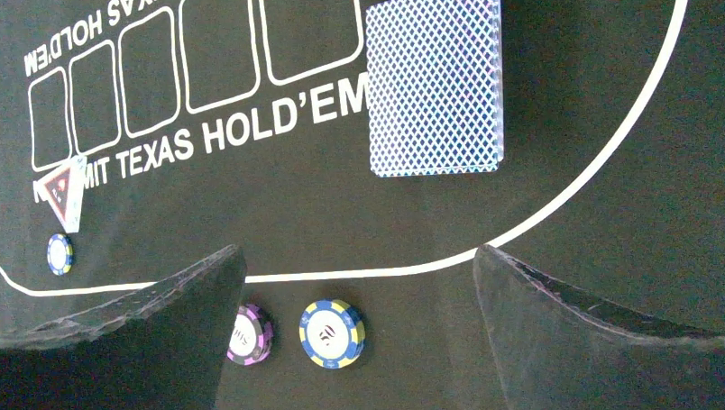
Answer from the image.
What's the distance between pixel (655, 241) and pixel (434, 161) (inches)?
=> 3.9 inches
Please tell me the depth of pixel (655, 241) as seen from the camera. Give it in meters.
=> 0.163 meters
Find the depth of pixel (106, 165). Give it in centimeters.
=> 33.9 centimeters
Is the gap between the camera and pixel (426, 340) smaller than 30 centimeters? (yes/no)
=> Yes
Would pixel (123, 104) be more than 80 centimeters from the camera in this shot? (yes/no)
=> No
